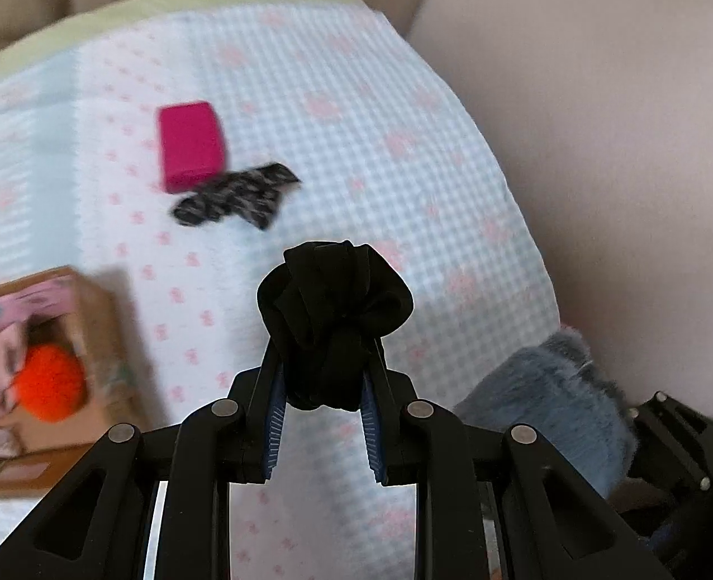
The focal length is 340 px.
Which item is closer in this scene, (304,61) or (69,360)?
(69,360)

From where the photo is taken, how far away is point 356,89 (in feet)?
1.294

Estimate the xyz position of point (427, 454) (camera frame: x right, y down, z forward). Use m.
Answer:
(0.016, 0.037, 0.069)

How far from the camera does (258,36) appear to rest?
37.7 centimetres

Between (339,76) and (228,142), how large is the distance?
0.607 feet

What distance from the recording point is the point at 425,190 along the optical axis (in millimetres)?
375

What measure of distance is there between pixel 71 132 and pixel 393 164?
39.3 cm

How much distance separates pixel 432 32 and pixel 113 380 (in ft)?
2.714

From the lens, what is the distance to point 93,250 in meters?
0.257

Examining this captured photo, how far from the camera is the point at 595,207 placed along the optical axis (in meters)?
0.453

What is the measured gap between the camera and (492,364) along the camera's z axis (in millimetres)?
341

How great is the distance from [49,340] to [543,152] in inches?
28.94

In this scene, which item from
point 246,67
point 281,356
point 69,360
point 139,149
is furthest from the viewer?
point 246,67

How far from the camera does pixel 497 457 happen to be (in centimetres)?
7.2

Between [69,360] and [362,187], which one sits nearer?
[69,360]

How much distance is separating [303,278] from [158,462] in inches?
2.65

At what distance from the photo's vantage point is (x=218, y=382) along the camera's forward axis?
0.270 metres

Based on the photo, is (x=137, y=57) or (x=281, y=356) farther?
(x=137, y=57)

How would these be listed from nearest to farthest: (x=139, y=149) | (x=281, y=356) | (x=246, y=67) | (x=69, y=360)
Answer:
1. (x=281, y=356)
2. (x=69, y=360)
3. (x=139, y=149)
4. (x=246, y=67)

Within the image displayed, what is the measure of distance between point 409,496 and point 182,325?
0.867ft

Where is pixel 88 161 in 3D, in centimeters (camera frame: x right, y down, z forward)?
(-29.0, -13.5, 27.0)

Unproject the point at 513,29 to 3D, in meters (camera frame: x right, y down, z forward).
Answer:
(0.301, -0.454, 0.440)

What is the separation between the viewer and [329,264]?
107 mm
